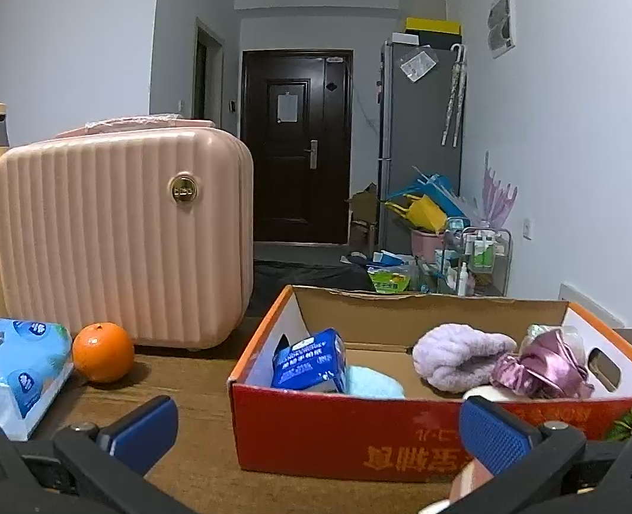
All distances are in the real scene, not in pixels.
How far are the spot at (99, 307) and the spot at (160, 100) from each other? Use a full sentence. The segment joining the spot at (99, 307) and the spot at (160, 100) has a length of 2572 mm.
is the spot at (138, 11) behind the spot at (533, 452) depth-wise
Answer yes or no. yes
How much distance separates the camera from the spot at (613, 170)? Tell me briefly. The camera depth at the spot at (613, 170) is 1077 mm.
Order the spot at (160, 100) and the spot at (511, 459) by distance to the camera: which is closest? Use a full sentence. Comparing the spot at (160, 100) and the spot at (511, 459), the smaller distance from the camera belongs to the spot at (511, 459).
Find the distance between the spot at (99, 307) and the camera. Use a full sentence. In camera coordinates, the spot at (99, 307) has a depth of 440 mm.
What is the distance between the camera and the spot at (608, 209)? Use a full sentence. From where the picture was taken, the spot at (608, 209) is about 1111 mm away.
